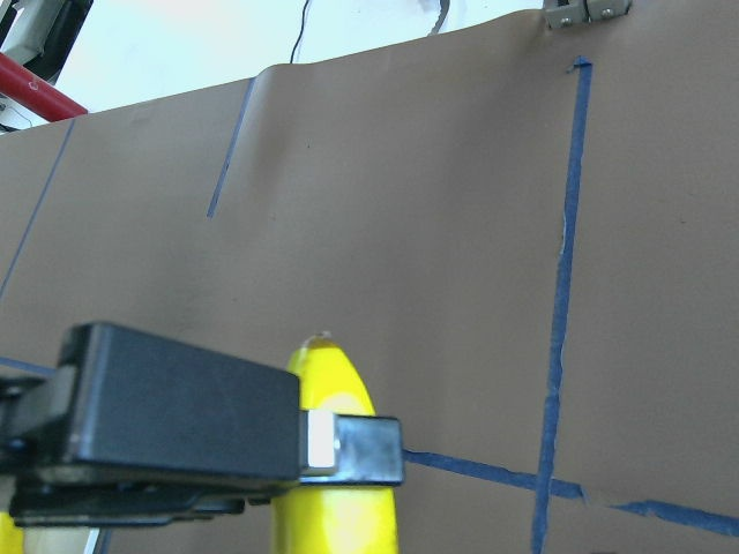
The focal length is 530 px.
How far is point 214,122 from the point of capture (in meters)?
0.67

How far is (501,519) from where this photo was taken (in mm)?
351

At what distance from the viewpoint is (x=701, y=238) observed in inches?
13.84

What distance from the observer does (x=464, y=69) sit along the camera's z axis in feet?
1.65

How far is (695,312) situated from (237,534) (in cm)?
38.6

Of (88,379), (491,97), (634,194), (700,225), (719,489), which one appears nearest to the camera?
(88,379)

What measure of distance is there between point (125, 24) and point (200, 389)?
4.109 feet

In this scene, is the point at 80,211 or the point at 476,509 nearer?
the point at 476,509

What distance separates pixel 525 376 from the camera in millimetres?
376

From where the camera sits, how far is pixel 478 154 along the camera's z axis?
46.1 cm

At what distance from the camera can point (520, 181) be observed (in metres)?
0.43

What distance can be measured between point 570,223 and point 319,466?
316mm

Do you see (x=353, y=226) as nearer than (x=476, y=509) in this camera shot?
No

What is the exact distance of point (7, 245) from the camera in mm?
834

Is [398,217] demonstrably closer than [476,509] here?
No

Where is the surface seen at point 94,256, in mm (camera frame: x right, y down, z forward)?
(-363, -24, 699)

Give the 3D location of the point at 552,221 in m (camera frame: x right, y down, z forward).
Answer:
(0.138, -0.041, 0.407)

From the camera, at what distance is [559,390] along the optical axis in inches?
14.24

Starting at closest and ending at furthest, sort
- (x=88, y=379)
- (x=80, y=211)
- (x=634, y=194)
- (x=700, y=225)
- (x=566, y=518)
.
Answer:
(x=88, y=379) < (x=566, y=518) < (x=700, y=225) < (x=634, y=194) < (x=80, y=211)

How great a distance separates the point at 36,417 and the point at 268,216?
459 millimetres

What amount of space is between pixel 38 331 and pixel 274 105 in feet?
1.41

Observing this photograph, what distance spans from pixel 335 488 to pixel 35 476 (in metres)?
0.07

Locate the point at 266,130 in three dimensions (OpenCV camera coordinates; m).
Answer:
(-0.121, -0.166, 0.615)
